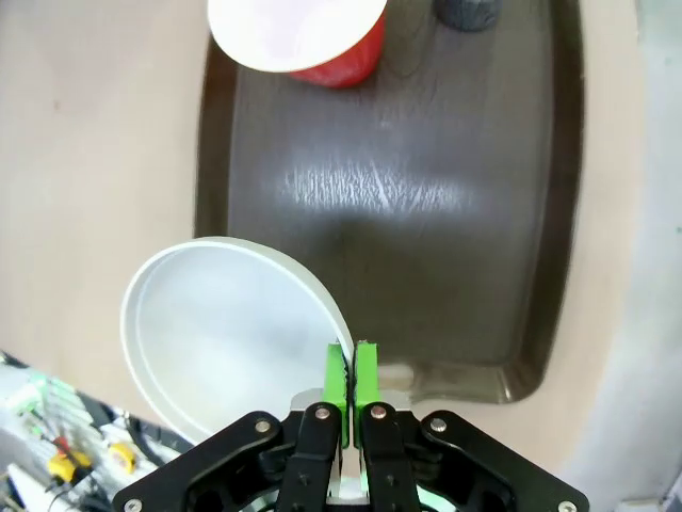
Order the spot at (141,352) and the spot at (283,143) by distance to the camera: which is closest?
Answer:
the spot at (141,352)
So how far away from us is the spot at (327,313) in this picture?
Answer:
0.154 m
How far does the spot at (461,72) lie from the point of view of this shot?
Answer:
0.251 m
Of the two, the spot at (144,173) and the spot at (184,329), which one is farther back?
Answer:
the spot at (144,173)
